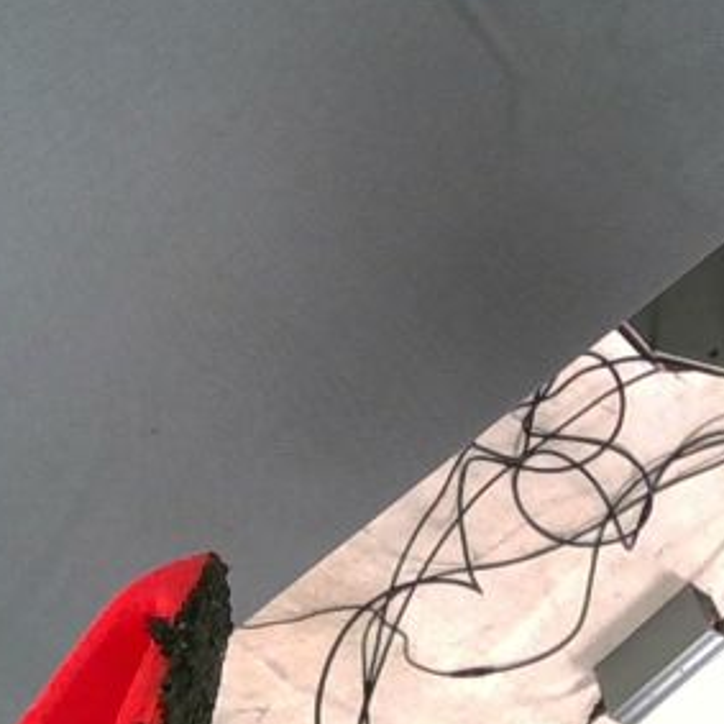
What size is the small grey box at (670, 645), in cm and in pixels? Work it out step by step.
True span ≈ 22.1 cm
Edge pixels: (604, 704), (715, 607)
Span in the image = √((715 − 604)² + (704 − 607)²) = 147 px
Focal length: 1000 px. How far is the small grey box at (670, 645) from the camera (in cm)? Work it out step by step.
Distance = focal length × true span / span in the image = 1000 × 22.1 / 147 = 150.3 cm
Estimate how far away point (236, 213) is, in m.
0.230
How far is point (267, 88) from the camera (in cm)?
21.7
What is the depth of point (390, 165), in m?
0.228
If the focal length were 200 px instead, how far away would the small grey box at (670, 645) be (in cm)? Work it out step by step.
Distance = focal length × true span / span in the image = 200 × 22.1 / 147 = 30.1 cm
